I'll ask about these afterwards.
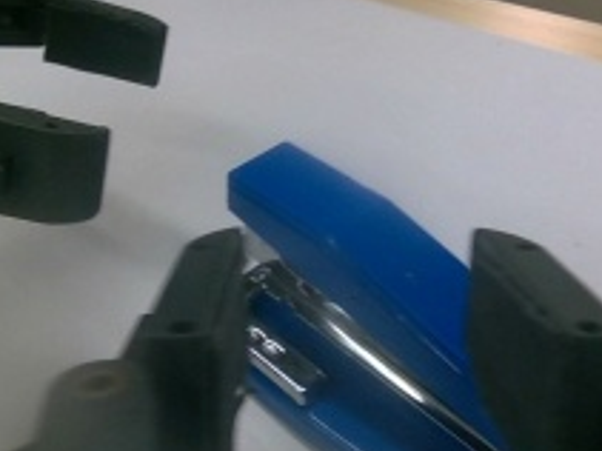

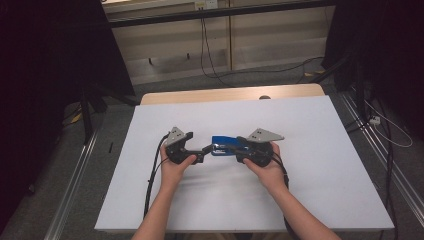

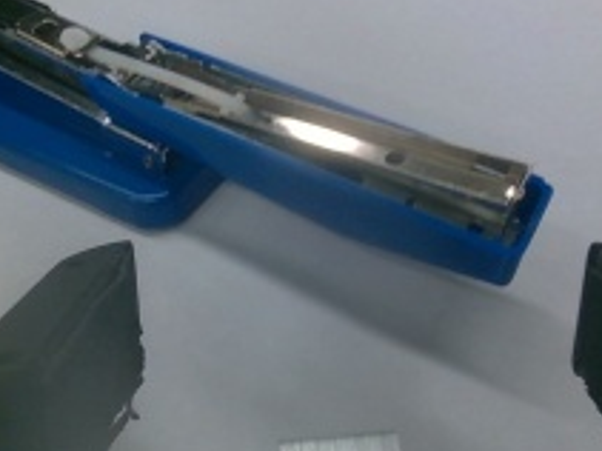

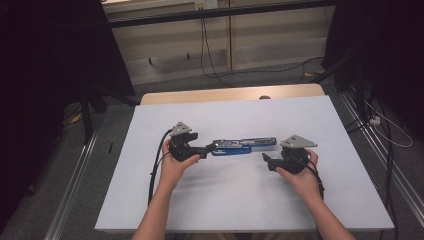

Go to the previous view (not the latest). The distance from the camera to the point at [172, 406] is 0.133 m.
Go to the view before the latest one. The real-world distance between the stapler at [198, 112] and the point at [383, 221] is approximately 0.052 m.
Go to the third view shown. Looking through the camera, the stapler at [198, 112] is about 0.147 m away.
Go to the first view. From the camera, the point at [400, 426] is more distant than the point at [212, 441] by 0.080 m.
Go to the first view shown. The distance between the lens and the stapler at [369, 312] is 0.147 m.
